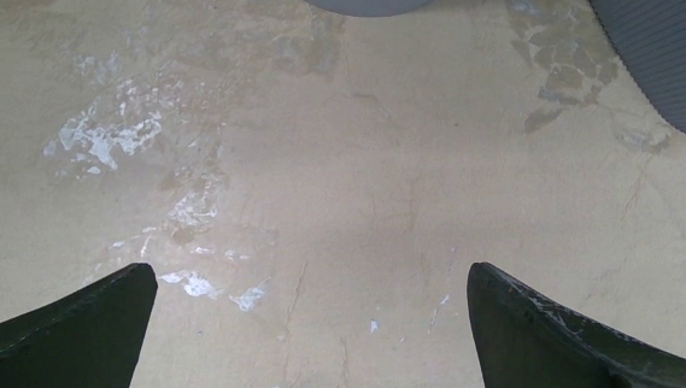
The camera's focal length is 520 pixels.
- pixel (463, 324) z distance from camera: 373 millimetres
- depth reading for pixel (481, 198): 381 millimetres
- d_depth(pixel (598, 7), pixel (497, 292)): 267 millimetres
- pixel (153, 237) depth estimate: 353 millimetres
